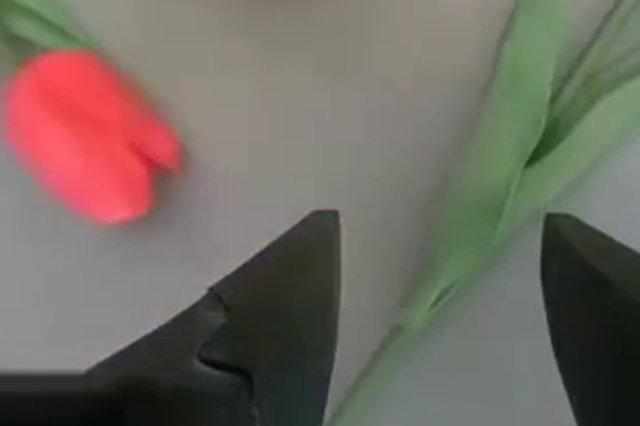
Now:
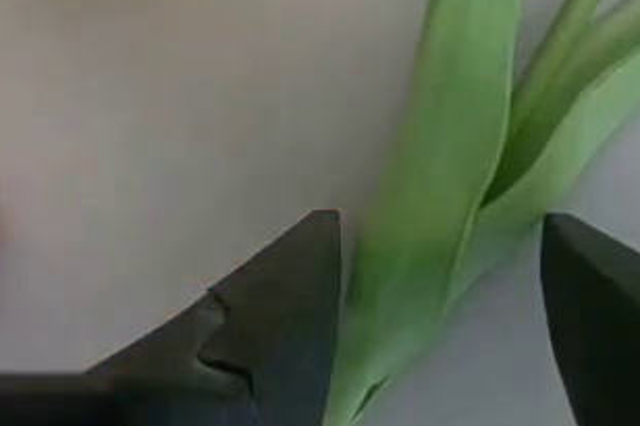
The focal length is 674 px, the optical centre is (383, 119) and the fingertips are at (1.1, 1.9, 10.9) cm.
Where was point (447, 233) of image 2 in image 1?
[500, 185]
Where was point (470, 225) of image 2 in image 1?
[516, 183]
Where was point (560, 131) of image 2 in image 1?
[576, 131]
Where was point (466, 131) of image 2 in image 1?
[518, 122]
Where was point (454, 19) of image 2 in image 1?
[515, 52]
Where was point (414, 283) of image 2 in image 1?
[474, 221]
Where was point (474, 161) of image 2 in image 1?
[522, 141]
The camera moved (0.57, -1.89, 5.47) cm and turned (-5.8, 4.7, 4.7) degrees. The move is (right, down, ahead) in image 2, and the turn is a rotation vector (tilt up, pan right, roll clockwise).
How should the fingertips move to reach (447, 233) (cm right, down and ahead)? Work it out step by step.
Match in image 1: (500, 185)
Lens distortion: small
Without the rotation = (500, 185) rotated by (5.8, -4.7, -4.7) degrees = (446, 109)
Disparity in y = 109 - 233 = -124 px
Pixels from centre = 109 - 119 = -10 px
Depth = (focal length * move down - pixels from centre * move ahead) / disparity = (674 * (-1.89) - (-10) * 5.47) / (-124) = (-1273.86 - (-54.7)) / (-124) = -1219.16 / (-124) = 9.8 cm
Right of the camera = (x - centre x) * depth / focal length = (447 - 383) * 9.8 / 674 = 0.9 cm
Down from the camera = (y - centre y) * depth / focal length = (233 - 119) * 9.8 / 674 = 1.7 cm
From the fingertips = (right, down, depth) - fingertips = (0.9, 1.7, 9.8) - (1.1, 1.9, 10.9) = (-0.2, -0.2, -1.1) cm
Between the fingers? yes
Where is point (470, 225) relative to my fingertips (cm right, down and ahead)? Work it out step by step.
Match in image 1: (516, 183)
Lens distortion: small
Without the rotation = (516, 183) rotated by (5.8, -4.7, -4.7) degrees = (461, 106)
Disparity in y = 106 - 225 = -119 px
Pixels from centre = 106 - 119 = -13 px
Depth = (focal length * move down - pixels from centre * move ahead) / disparity = (674 * (-1.89) - (-13) * 5.47) / (-119) = (-1273.86 - (-71.11)) / (-119) = -1202.75 / (-119) = 10.1 cm
Right of the camera = (x - centre x) * depth / focal length = (470 - 383) * 10.1 / 674 = 1.3 cm
Down from the camera = (y - centre y) * depth / focal length = (225 - 119) * 10.1 / 674 = 1.6 cm
From the fingertips = (right, down, depth) - fingertips = (1.3, 1.6, 10.1) - (1.1, 1.9, 10.9) = (0.2, -0.3, -0.8) cm
Between the fingers? yes
